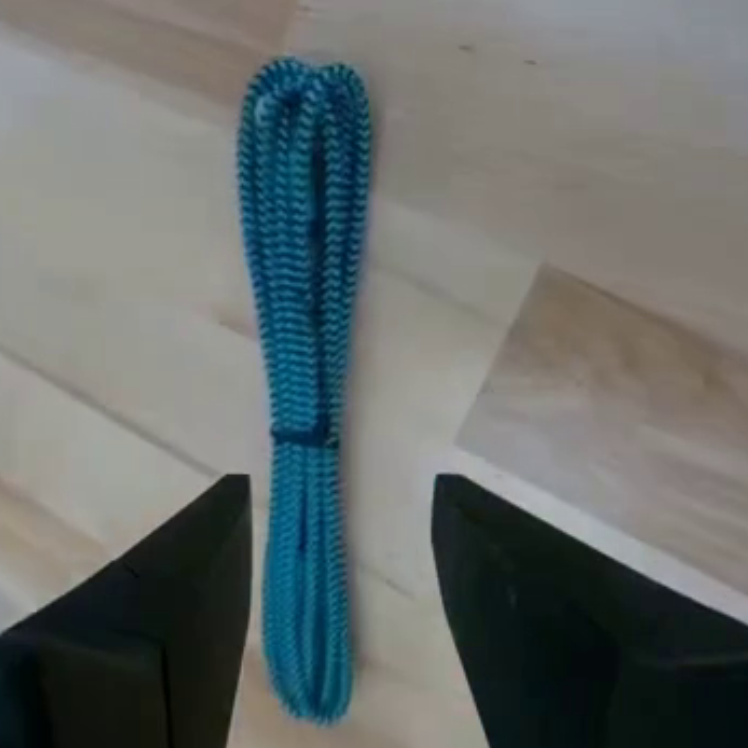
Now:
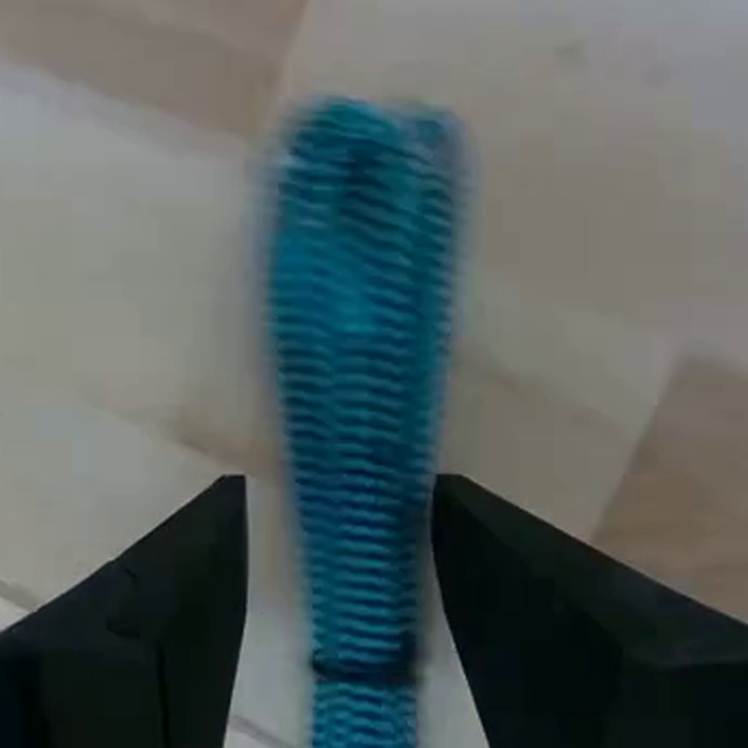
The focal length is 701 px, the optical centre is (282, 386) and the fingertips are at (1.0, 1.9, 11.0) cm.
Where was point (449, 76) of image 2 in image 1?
[383, 62]
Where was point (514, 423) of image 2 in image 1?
[427, 312]
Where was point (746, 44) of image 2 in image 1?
[590, 44]
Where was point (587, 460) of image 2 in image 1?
[476, 338]
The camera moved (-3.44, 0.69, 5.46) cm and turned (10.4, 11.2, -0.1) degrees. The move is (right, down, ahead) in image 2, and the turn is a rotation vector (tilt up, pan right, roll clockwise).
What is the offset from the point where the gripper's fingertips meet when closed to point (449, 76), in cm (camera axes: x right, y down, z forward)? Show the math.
In image 1: (383, 62)
Lens distortion: small
Corrected for the turn = (383, 62) rotated by (-10.4, -11.2, 0.1) degrees = (243, 208)
Disparity in x = 243 - 449 = -206 px
Pixels from centre = 243 - 282 = -39 px
Depth = (focal length * move right - pixels from centre * move ahead) / disparity = (701 * (-3.44) - (-39) * 5.46) / (-206) = (-2411.44 - (-212.94)) / (-206) = -2198.5 / (-206) = 10.7 cm
Right of the camera = (x - centre x) * depth / focal length = (449 - 282) * 10.7 / 701 = 2.5 cm
Down from the camera = (y - centre y) * depth / focal length = (76 - 386) * 10.7 / 701 = -4.7 cm
From the fingertips = (right, down, depth) - fingertips = (2.5, -4.7, 10.7) - (1.0, 1.9, 11.0) = (1.5, -6.6, -0.3) cm
Would the fingertips close on that exact spot? no
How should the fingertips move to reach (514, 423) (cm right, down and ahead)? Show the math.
In image 1: (427, 312)
Lens distortion: small
Corrected for the turn = (427, 312) rotated by (-10.4, -11.2, 0.1) degrees = (287, 440)
Disparity in x = 287 - 514 = -227 px
Pixels from centre = 287 - 282 = 5 px
Depth = (focal length * move right - pixels from centre * move ahead) / disparity = (701 * (-3.44) - 5 * 5.46) / (-227) = (-2411.44 - 27.3) / (-227) = -2438.74 / (-227) = 10.7 cm
Right of the camera = (x - centre x) * depth / focal length = (514 - 282) * 10.7 / 701 = 3.5 cm
Down from the camera = (y - centre y) * depth / focal length = (423 - 386) * 10.7 / 701 = 0.6 cm
From the fingertips = (right, down, depth) - fingertips = (3.5, 0.6, 10.7) - (1.0, 1.9, 11.0) = (2.5, -1.3, -0.3) cm
Would the fingertips close on that exact spot? maybe
